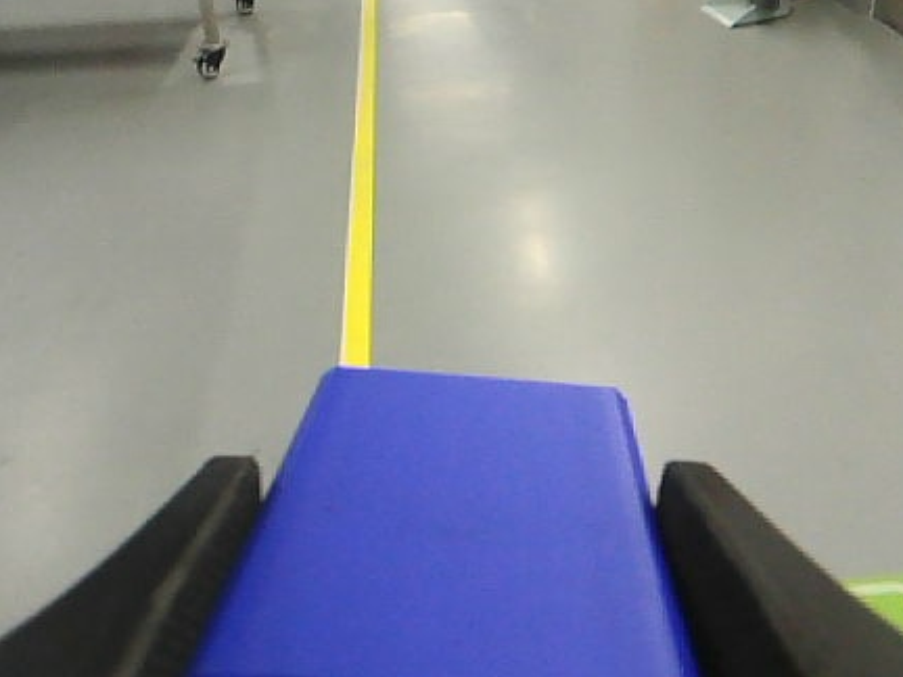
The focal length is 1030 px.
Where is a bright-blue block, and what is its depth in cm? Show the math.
Pixel: (448, 629)
Endpoints: (226, 591), (669, 591)
Size in the image = 669 - 226 = 443 px
True size: about 4.1 cm
Depth = focal length * true size / size in the image = 1030 * 4.1 / 443 = 9.5 cm
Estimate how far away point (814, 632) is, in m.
0.08
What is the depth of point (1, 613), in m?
1.42
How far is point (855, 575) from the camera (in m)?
1.40
